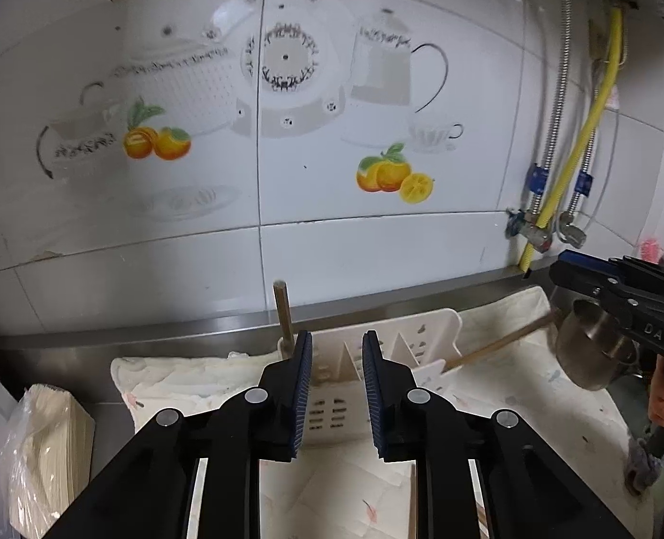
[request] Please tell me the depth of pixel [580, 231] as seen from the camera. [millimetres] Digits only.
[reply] 378
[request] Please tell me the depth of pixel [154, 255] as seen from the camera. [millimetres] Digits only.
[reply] 263
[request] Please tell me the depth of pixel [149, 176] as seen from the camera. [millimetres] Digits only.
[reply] 221
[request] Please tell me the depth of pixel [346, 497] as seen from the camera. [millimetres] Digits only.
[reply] 252
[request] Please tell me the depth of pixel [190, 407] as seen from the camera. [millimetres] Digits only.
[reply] 308
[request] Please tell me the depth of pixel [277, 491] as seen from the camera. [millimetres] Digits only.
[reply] 252
